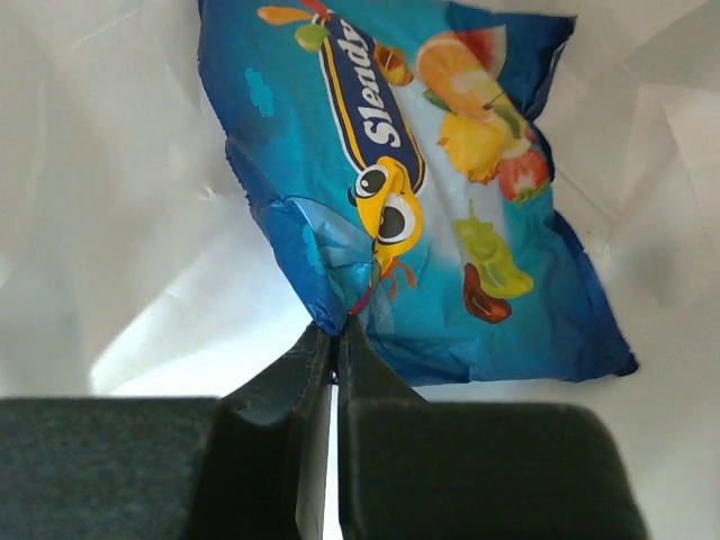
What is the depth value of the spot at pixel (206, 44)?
I'd estimate 14.0 cm.
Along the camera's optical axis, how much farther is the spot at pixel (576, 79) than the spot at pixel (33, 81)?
Depth difference is 3.9 cm.
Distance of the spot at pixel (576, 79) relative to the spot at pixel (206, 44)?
My estimate is 21.0 cm.
